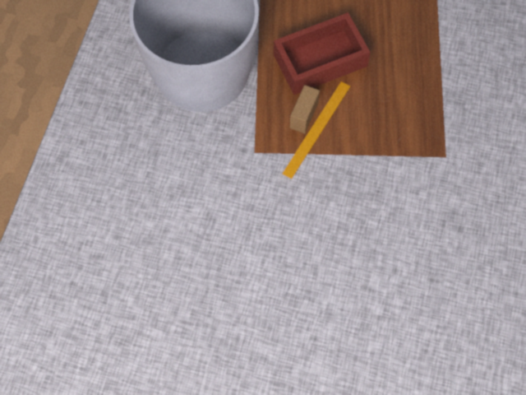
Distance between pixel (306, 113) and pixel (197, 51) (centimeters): 19.6
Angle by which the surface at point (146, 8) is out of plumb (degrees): 3
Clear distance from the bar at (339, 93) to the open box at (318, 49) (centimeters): 0.8
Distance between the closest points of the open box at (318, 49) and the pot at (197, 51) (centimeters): 3.1
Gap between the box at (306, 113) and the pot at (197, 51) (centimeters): 7.6
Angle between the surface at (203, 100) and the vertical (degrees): 8
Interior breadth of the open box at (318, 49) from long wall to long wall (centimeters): 5.5
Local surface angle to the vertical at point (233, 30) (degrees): 10
